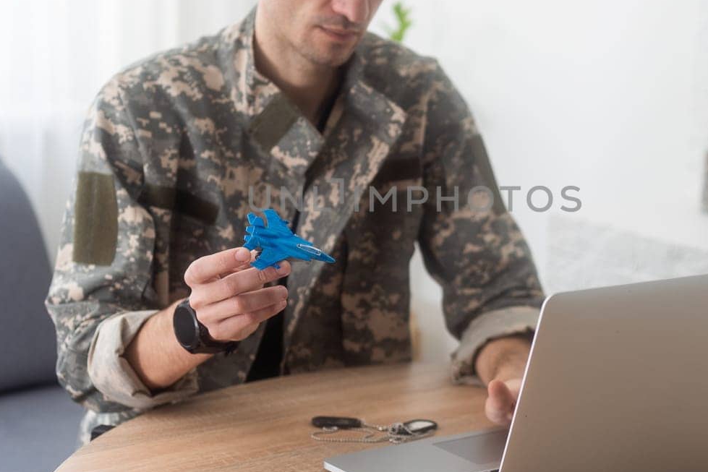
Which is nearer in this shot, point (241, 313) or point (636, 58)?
point (241, 313)

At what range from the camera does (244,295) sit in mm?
1281

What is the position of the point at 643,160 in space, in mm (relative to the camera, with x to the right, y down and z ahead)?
(694, -180, 2797)

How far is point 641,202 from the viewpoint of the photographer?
107 inches

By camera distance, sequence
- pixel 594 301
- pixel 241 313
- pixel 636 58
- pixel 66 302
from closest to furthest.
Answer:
pixel 594 301, pixel 241 313, pixel 66 302, pixel 636 58

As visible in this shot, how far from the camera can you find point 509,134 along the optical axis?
10.2ft

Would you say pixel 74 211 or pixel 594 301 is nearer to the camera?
pixel 594 301

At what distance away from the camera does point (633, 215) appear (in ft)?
8.50

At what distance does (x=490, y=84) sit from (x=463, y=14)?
0.21 m

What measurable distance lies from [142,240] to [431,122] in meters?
0.52

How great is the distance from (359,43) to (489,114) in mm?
1328

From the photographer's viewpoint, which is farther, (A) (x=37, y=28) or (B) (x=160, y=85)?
(A) (x=37, y=28)

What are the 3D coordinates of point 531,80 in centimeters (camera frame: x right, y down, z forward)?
(46, -40, 302)

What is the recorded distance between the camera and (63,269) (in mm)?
1589

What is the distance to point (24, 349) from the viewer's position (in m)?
2.41

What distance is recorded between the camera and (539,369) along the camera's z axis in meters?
1.02

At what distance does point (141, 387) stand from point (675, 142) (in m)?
1.66

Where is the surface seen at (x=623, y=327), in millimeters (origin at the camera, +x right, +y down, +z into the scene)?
(240, 81, 1047)

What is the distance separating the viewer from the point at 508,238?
1.80 m

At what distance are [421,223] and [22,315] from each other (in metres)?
0.96

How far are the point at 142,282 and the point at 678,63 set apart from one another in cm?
157

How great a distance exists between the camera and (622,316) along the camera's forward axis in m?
1.04

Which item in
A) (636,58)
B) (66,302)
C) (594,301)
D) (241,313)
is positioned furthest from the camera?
(636,58)
